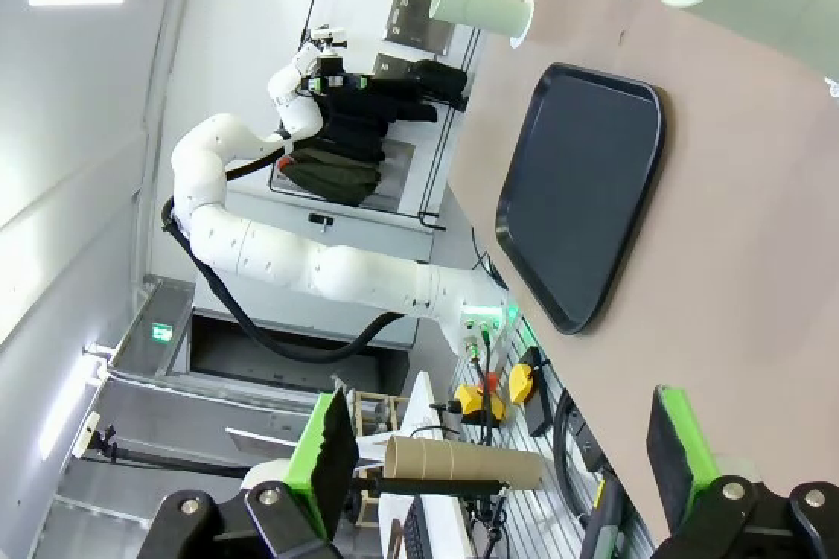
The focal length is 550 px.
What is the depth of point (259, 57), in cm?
381.5
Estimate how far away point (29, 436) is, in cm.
211.8
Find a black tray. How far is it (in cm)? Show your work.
Location: (591, 140)
Opposite edges: (540, 302), (613, 76)
Apparent size = √((613 − 540)² + (302 − 76)²) = 237 px
Actual size ≈ 26.5 cm
Depth = focal length × actual size ÷ apparent size = 550 × 26.5 ÷ 237 = 61.5 cm
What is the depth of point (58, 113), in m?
2.15
